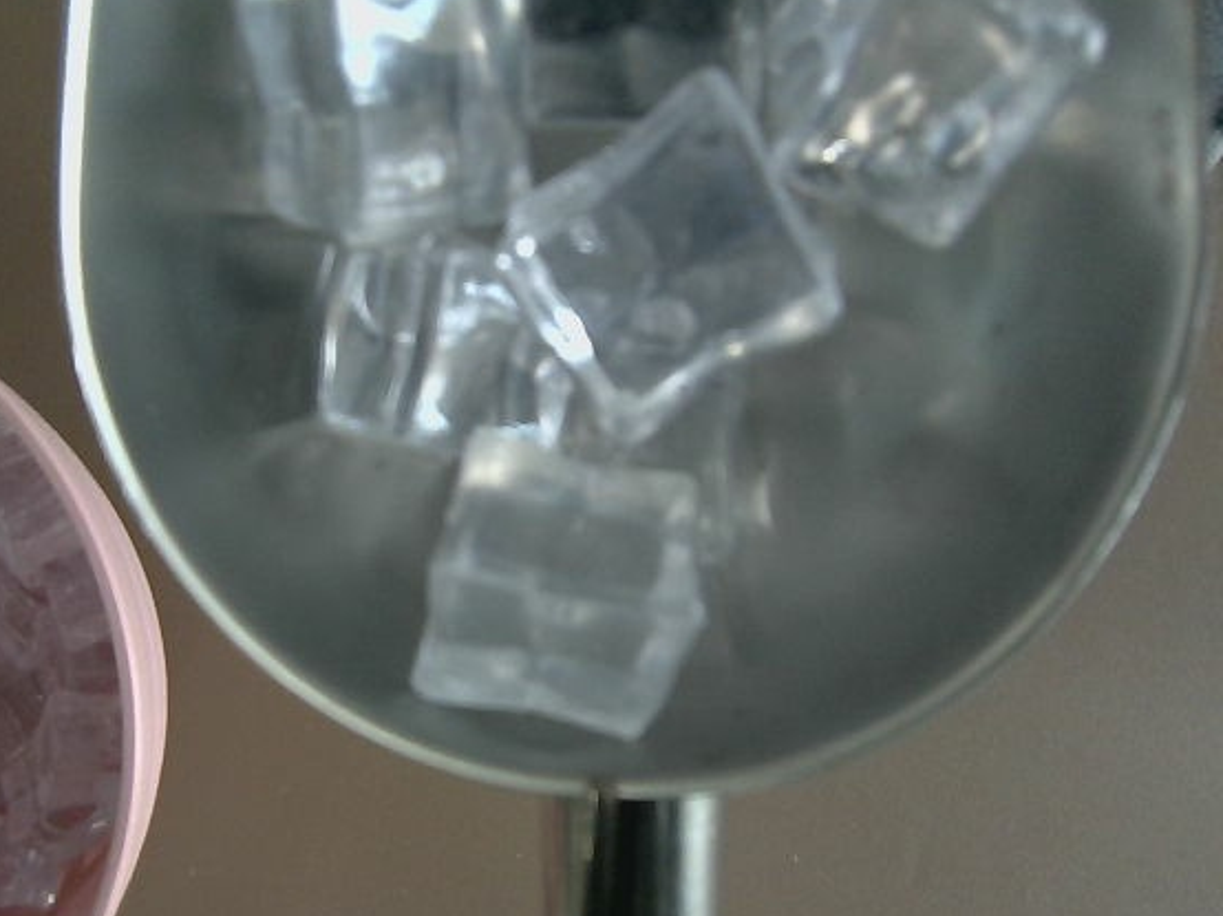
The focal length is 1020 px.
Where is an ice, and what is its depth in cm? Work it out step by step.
Location: (906, 93)
Edge pixels: (771, 118), (1049, 118)
Span in the image = 1049 − 771 = 278 px
Actual span ≈ 3.6 cm
Depth = focal length × actual span ÷ span in the image = 1020 × 3.6 ÷ 278 = 13.2 cm
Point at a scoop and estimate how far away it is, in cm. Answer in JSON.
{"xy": [945, 458], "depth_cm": 12.9}
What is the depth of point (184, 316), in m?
0.132
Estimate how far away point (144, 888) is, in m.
0.292
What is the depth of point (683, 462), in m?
0.130
